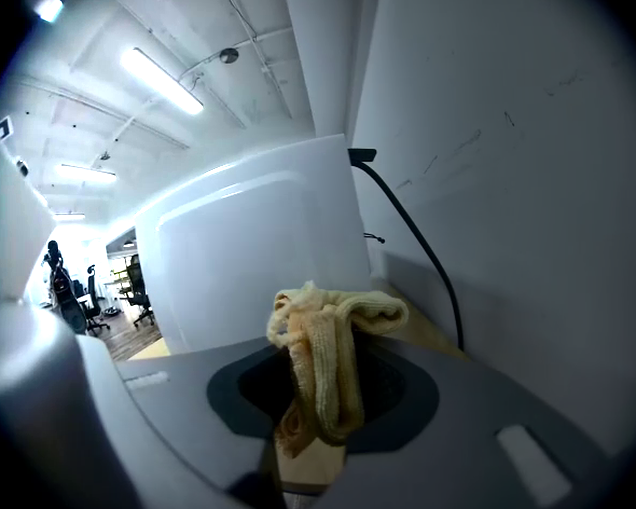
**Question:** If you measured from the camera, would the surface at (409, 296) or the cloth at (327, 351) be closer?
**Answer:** cloth at (327, 351)

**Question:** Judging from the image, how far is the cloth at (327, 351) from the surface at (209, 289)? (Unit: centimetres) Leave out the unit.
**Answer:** 13.9

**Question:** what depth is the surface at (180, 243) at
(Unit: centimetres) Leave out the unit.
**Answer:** 14.7

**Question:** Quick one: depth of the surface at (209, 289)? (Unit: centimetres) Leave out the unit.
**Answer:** 14.9

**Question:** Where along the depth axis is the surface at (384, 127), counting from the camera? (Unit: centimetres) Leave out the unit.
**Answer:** 30.2

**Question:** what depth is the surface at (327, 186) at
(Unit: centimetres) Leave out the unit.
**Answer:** 12.8

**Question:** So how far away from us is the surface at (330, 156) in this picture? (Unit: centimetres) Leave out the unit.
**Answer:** 12.6

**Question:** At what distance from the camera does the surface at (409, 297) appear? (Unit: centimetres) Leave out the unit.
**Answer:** 33.5

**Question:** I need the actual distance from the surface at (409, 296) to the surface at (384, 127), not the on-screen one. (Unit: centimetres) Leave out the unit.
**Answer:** 39.3

